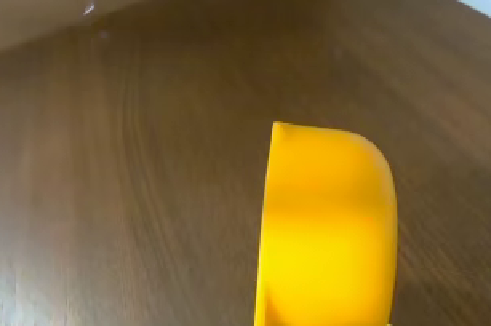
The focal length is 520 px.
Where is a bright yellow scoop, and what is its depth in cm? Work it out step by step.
Position in the image: (328, 232)
Endpoints: (259, 247), (395, 257)
Apparent size = √((395 − 259)² + (257 − 247)²) = 136 px
True size ≈ 3.0 cm
Depth = focal length × true size ÷ apparent size = 520 × 3.0 ÷ 136 = 11.5 cm
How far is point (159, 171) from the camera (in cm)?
48.6
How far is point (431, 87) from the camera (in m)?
0.492
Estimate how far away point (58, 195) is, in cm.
49.4
